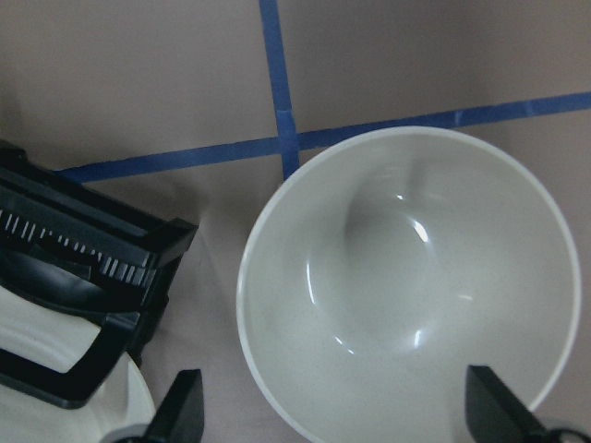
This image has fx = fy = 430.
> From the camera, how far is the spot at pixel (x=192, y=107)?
24 cm
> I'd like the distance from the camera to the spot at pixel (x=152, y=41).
23 cm
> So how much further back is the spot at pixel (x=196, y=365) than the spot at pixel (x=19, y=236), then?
4 cm
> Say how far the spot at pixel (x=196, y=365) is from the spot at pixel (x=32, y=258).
11 cm
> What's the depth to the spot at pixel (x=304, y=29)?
24 cm
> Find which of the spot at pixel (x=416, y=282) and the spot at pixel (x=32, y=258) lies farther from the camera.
the spot at pixel (x=416, y=282)
